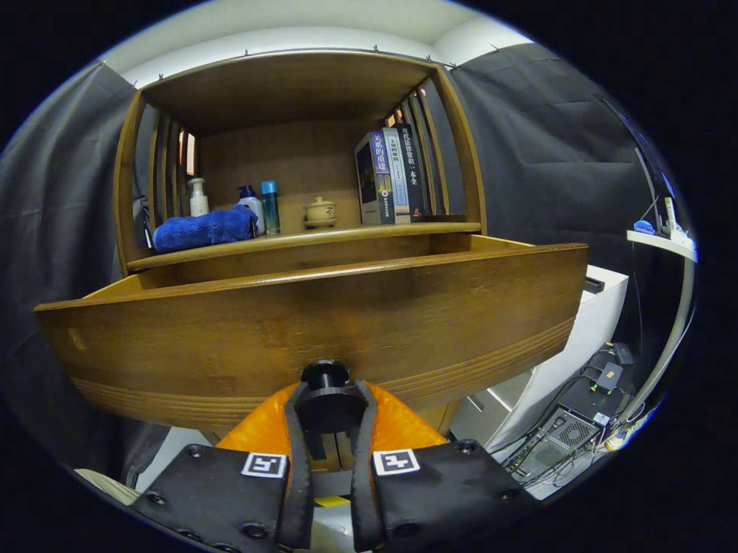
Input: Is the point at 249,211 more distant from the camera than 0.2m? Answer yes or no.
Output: Yes
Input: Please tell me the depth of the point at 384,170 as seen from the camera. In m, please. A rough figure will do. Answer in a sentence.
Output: The camera is separated from the point at 384,170 by 0.49m.
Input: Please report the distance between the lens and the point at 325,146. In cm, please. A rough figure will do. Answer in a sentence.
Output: The distance from the camera to the point at 325,146 is 61cm.
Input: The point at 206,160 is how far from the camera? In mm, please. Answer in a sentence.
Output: Seen from the camera, the point at 206,160 lies at a depth of 519mm.
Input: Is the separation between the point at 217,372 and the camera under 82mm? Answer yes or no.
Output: No
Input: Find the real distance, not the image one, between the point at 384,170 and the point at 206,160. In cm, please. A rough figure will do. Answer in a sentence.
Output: The straight-line distance between the point at 384,170 and the point at 206,160 is 51cm.
